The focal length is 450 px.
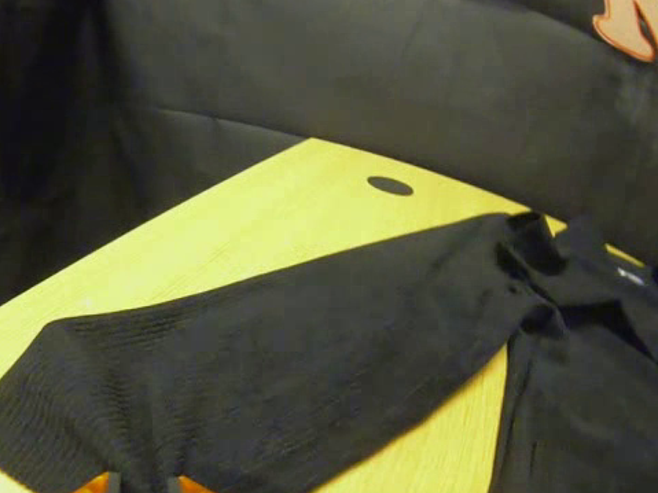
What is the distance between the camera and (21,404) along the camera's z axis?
0.395ft

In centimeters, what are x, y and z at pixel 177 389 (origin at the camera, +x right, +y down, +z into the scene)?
(-5.8, 6.5, 15.6)

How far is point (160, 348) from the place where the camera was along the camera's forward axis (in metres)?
0.17

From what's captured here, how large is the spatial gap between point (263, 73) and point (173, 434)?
0.65 meters

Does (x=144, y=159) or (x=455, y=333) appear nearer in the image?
(x=455, y=333)

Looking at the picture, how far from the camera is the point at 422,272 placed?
0.30 metres

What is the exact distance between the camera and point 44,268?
0.60m

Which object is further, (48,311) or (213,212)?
(213,212)

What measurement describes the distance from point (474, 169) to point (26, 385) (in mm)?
665

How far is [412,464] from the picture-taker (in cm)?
16.1

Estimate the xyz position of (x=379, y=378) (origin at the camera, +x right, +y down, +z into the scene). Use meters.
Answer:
(0.027, 0.068, 0.198)

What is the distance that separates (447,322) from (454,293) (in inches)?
1.50

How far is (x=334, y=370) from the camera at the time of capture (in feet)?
0.63

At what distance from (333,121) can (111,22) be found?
0.44m

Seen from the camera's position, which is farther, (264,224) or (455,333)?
(264,224)

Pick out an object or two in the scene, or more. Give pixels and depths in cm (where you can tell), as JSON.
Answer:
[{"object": "sleeve", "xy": [263, 379], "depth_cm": 17.6}, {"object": "dark garment", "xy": [613, 448]}]

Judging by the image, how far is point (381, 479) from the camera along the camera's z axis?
15.0 centimetres

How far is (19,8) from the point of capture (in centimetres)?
42.5
